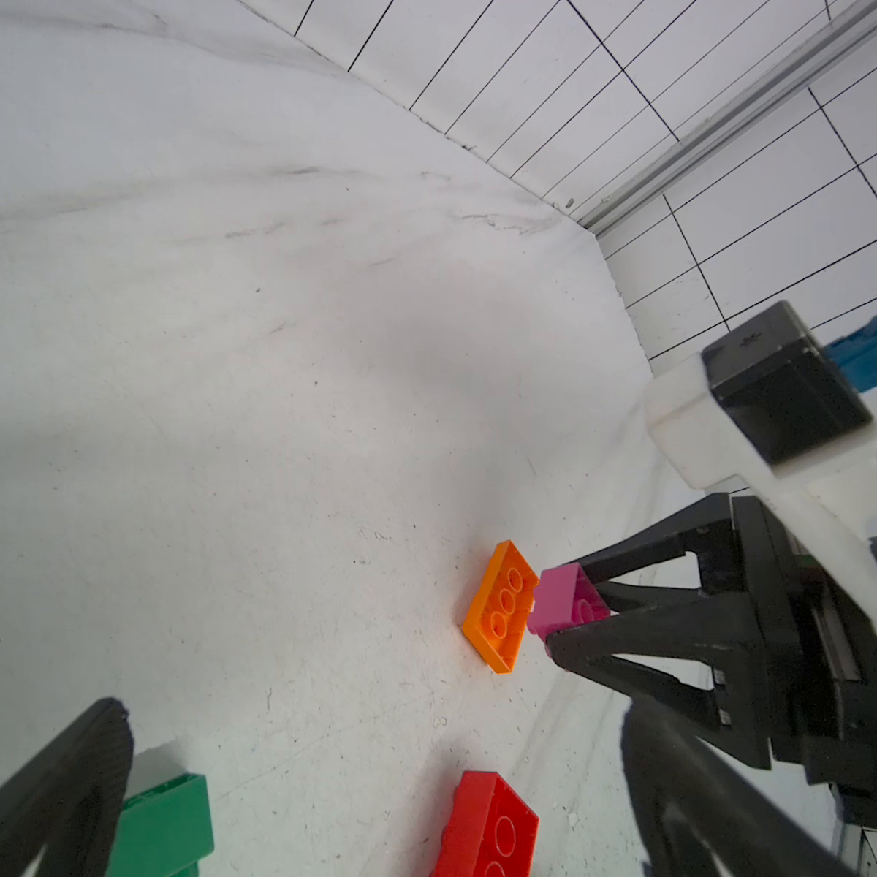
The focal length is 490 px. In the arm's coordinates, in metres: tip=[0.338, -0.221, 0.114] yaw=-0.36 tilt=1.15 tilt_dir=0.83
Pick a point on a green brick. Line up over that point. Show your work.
Green brick: at (166, 826)
Spot straight below the gripper: (177, 734)
Offset right in the picture ≈ -0.004 m
Offset up in the picture ≈ -0.022 m
Picture right, in the arm's axes = (cos(yaw), sin(yaw)) = (cos(-0.36), sin(-0.36)) = (0.936, -0.352)
Picture up, in the arm's axes = (-sin(yaw), cos(yaw)) = (0.352, 0.936)
Move = offset right * picture right + offset up * picture up = -0.004 * (0.936, -0.352) + (-0.022) * (0.352, 0.936) = (-0.011, -0.019) m
New position = tip + move = (0.338, -0.221) + (-0.011, -0.019) = (0.327, -0.240) m
Length of the move = sqrt((-0.011)^2 + (-0.019)^2) = 0.022 m
Lined up already (within 0.02 m)? 0.022 >= 0.02, so no
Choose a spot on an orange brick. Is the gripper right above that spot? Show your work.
Orange brick: at (500, 606)
Spot straight below the gripper: (177, 734)
Offset right in the picture ≈ 0.161 m
Offset up in the picture ≈ 0.061 m
Picture right, in the arm's axes = (cos(yaw), sin(yaw)) = (cos(-0.36), sin(-0.36)) = (0.936, -0.352)
Picture up, in the arm's axes = (-sin(yaw), cos(yaw)) = (0.352, 0.936)
Move = offset right * picture right + offset up * picture up = 0.161 * (0.936, -0.352) + 0.061 * (0.352, 0.936) = (0.172, 0.000) m
New position = tip + move = (0.338, -0.221) + (0.172, 0.000) = (0.510, -0.221) m
Length of the move = sqrt(0.172^2 + 0.000^2) = 0.172 m
Lined up (within 0.02 m)? 0.172 >= 0.02, so no
